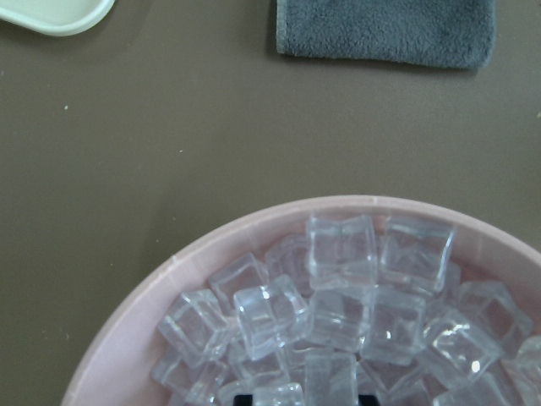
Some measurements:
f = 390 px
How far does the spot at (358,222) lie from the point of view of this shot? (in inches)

5.4 in

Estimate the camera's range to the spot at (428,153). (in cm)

22.8 cm

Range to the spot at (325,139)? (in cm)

23.1 cm

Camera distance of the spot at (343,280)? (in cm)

14.8 cm

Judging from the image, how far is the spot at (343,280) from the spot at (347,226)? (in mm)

23 mm

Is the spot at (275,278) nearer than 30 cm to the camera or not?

yes

